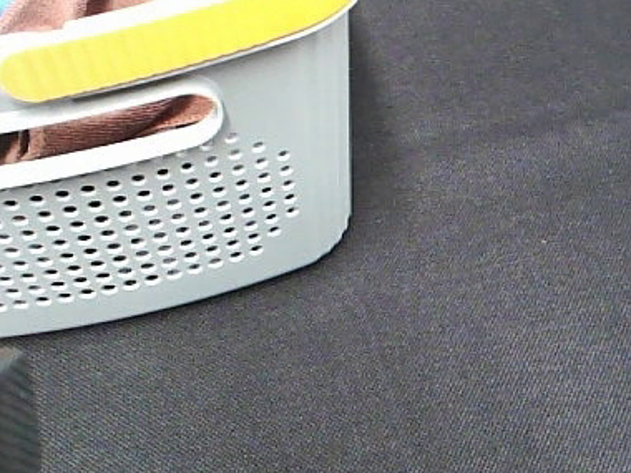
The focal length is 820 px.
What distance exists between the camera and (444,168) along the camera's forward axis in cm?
47.3

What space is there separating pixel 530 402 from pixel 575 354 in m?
0.035

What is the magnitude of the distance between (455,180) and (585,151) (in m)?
0.079

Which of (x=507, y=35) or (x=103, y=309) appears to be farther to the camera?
(x=507, y=35)

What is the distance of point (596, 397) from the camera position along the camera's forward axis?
38.2 centimetres

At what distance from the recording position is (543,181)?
461 millimetres

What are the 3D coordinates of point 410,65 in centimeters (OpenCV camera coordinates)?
(6.2, -11.2, 52.9)

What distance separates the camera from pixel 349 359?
0.404 metres

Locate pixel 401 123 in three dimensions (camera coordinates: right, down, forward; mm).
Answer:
(52, -69, 498)

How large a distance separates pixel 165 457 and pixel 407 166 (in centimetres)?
20.8

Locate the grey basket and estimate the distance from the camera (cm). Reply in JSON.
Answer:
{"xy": [128, 228], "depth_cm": 36.4}

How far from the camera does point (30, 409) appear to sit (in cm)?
12.0

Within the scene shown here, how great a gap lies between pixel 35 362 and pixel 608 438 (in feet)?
0.902

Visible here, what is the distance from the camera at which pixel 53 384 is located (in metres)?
0.410

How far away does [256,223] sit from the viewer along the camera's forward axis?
38.5cm

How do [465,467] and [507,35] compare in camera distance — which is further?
[507,35]

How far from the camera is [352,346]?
40.9 cm

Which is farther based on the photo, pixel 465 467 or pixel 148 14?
pixel 465 467
